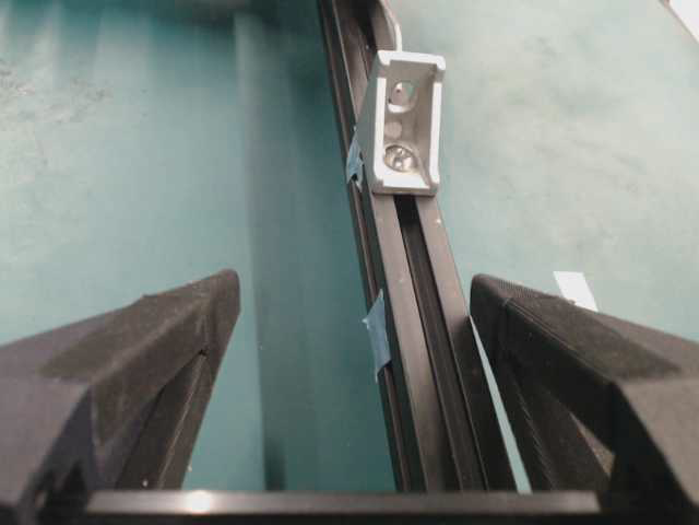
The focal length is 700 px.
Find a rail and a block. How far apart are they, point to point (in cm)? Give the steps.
Rail: pixel (421, 329), depth ≈ 16.1 cm
Block: pixel (406, 125), depth ≈ 20.0 cm
Gap across the image ≈ 5.5 cm
Depth gap = 20.0 − 16.1 = 3.9 cm
Straight-line distance = √(gap across the image² + depth gap²) = √(5.5² + 3.9²) = 6.7 cm
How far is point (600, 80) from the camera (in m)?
0.32
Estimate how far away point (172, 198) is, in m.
0.22
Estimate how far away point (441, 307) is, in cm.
16.6
